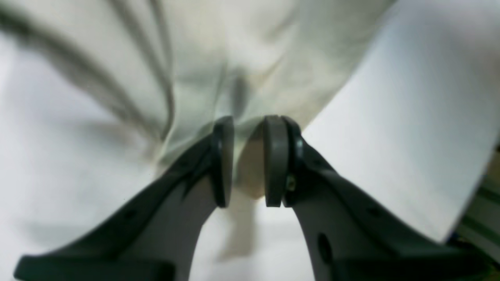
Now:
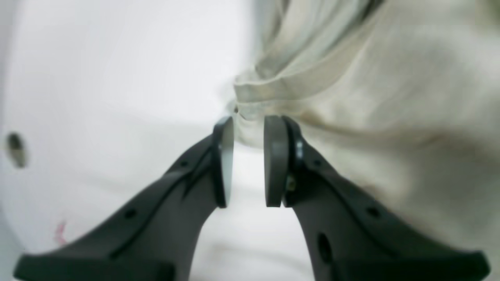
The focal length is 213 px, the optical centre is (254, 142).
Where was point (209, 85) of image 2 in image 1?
out of view
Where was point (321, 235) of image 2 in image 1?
on the gripper
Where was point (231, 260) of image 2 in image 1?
out of view
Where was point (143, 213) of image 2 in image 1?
on the gripper
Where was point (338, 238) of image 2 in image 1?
on the gripper
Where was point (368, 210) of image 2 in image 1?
on the gripper
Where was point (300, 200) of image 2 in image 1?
on the gripper
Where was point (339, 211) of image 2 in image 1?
on the gripper
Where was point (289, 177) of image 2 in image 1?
on the gripper
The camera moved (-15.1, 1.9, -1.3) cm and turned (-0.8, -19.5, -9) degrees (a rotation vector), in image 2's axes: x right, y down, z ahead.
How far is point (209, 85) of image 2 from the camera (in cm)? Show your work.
Same point in image 1: out of view, so can't triangulate
Depth: about 24.4 cm
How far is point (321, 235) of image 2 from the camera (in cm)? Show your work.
Same point in image 1: it moves with the camera, so can't triangulate
Depth: about 7.8 cm
